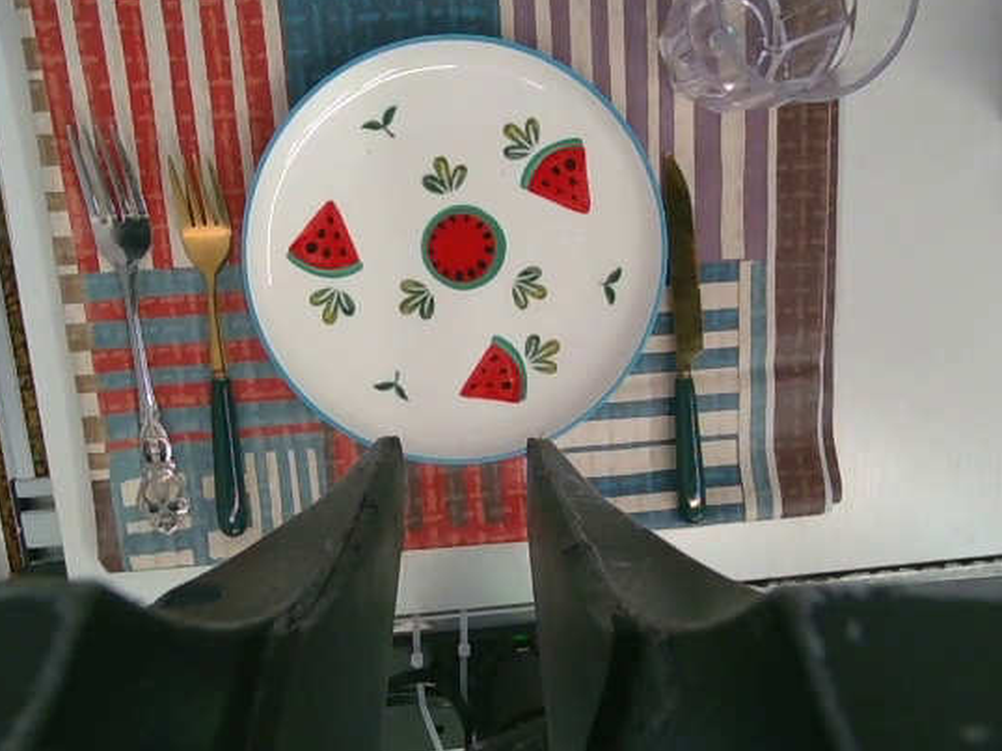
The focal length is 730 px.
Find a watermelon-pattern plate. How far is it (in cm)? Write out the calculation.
Position in the image: (457, 218)
Edge pixels: (437, 38), (473, 461)
Span in the image = sqrt((473 - 437)**2 + (461 - 38)**2) = 425 px
True span ~ 20.7 cm
Distance from the camera = focal length * true span / span in the image = 730 * 20.7 / 425 = 35.6 cm
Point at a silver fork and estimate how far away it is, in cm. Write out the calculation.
Position in the image: (108, 185)
Edge pixels: (99, 133), (176, 530)
Span in the image = sqrt((176 - 99)**2 + (530 - 133)**2) = 404 px
True span ~ 20.0 cm
Distance from the camera = focal length * true span / span in the image = 730 * 20.0 / 404 = 36.1 cm
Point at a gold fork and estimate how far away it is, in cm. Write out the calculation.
Position in the image: (203, 222)
Edge pixels: (196, 170), (245, 530)
Span in the image = sqrt((245 - 196)**2 + (530 - 170)**2) = 363 px
True span ~ 18.4 cm
Distance from the camera = focal length * true span / span in the image = 730 * 18.4 / 363 = 37.0 cm
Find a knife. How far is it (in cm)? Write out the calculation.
Position in the image: (680, 218)
Edge pixels: (679, 166), (695, 521)
Span in the image = sqrt((695 - 679)**2 + (521 - 166)**2) = 355 px
True span ~ 19.1 cm
Distance from the camera = focal length * true span / span in the image = 730 * 19.1 / 355 = 39.3 cm
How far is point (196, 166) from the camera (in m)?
0.348
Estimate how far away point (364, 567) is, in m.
0.091
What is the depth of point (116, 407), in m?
0.363
